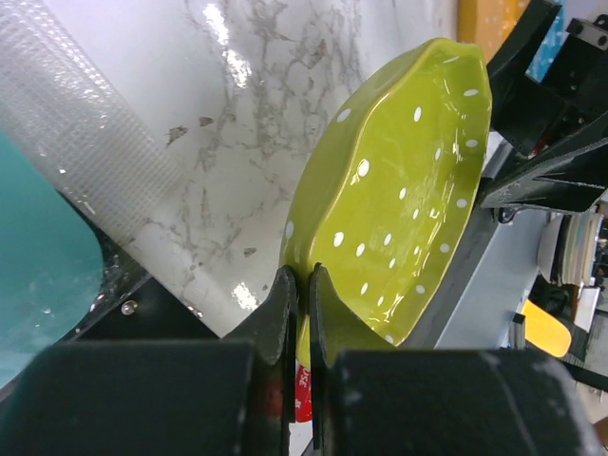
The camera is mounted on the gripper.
The surface at x=426, y=222 is at a depth of 250 mm.
The surface at x=228, y=80 is at a depth of 216 mm.
The surface at x=8, y=293 is at a depth of 148 mm.
The surface at x=106, y=297 is at a depth of 177 mm.
The surface at x=131, y=131 is at a depth of 180 mm.
